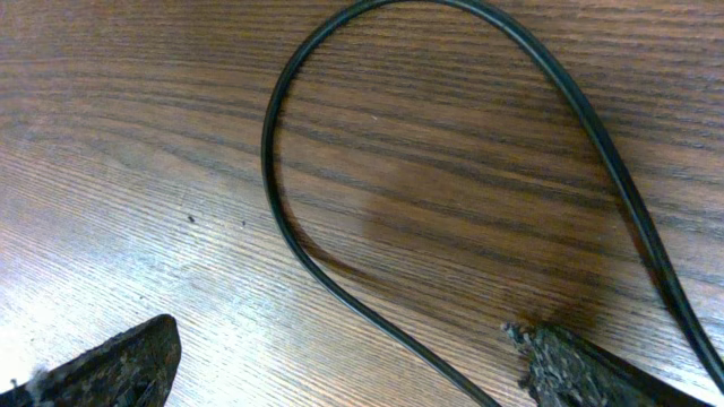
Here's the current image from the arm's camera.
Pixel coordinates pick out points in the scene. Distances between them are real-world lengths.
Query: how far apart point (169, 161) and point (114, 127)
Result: I'd say 3.5 cm.
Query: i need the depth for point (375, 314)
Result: Roughly 11.2 cm from the viewpoint.
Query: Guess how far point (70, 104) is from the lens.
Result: Roughly 16.7 cm from the viewpoint.
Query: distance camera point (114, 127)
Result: Estimated at 15.7 cm.
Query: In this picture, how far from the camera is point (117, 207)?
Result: The camera is 16.5 cm from point (117, 207).
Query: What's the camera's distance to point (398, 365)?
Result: 11.8 cm.
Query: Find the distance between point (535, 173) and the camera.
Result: I'd say 9.2 cm.
